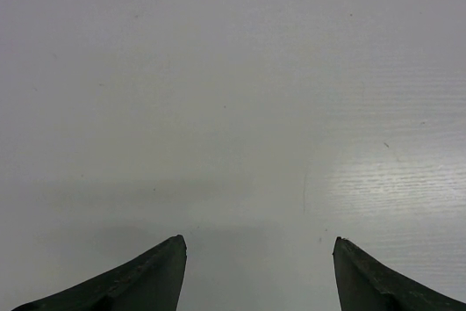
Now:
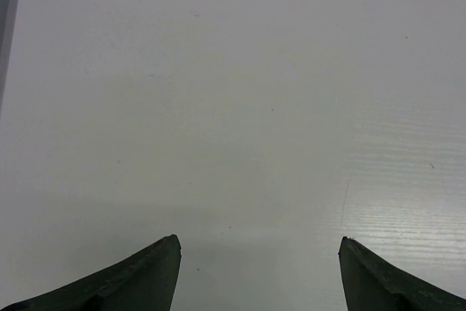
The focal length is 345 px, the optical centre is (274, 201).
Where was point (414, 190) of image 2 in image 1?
[371, 170]
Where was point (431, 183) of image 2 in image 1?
[387, 161]
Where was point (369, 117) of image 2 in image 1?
[321, 102]
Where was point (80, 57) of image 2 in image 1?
[29, 72]
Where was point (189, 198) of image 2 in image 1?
[158, 201]
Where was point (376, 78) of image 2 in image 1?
[325, 61]
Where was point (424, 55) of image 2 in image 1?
[371, 32]
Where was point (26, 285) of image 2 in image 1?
[19, 298]
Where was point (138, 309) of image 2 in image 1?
on the gripper
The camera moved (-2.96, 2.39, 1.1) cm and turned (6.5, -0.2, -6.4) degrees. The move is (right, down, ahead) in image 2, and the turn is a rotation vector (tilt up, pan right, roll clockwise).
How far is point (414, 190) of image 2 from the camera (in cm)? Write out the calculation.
Match in image 1: (371, 170)
Lens distortion: small
With the camera's turn undone = (371, 170) rotated by (-6.5, 0.2, 6.4) degrees = (373, 220)
Shift in x = 373 − 414 = -41 px
Pixels from centre = 373 − 274 = 99 px
Depth = (focal length × move right − pixels from centre × move ahead) ÷ shift = (345 × (-2.96) − 99 × 1.1) ÷ (-41) = (-1021.2 − 108.9) ÷ (-41) = -1130.1 ÷ (-41) = 27.6 cm
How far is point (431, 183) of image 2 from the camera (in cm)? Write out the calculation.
Match in image 1: (387, 161)
Lens distortion: small
With the camera's turn undone = (387, 161) rotated by (-6.5, 0.2, 6.4) degrees = (389, 213)
Shift in x = 389 − 431 = -42 px
Pixels from centre = 389 − 274 = 115 px
Depth = (focal length × move right − pixels from centre × move ahead) ÷ shift = (345 × (-2.96) − 115 × 1.1) ÷ (-42) = (-1021.2 − 126.5) ÷ (-42) = -1147.7 ÷ (-42) = 27.3 cm
